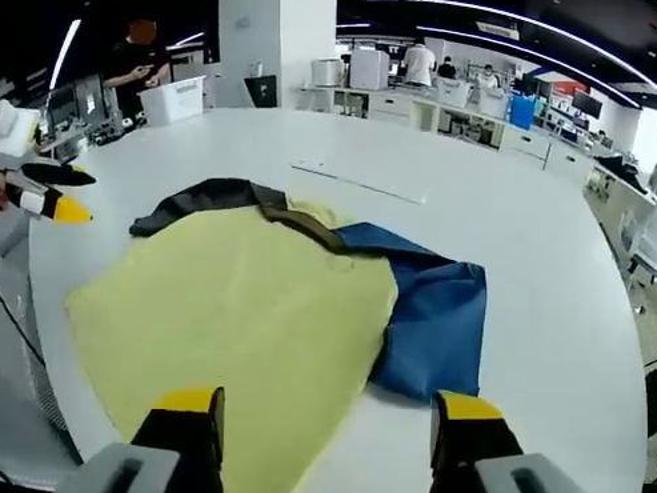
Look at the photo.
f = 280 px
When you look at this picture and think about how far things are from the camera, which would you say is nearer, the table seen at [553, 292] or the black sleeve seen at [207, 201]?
The table, I think.
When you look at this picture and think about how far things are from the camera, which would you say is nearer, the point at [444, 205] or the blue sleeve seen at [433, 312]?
The blue sleeve seen at [433, 312], I think.
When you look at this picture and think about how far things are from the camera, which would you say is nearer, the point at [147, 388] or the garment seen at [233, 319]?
The point at [147, 388], I think.
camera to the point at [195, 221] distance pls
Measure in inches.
Depth: 15.4 in.
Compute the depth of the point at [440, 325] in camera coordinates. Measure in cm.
24.7 cm.
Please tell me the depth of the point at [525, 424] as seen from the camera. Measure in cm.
About 16.5 cm from the camera.
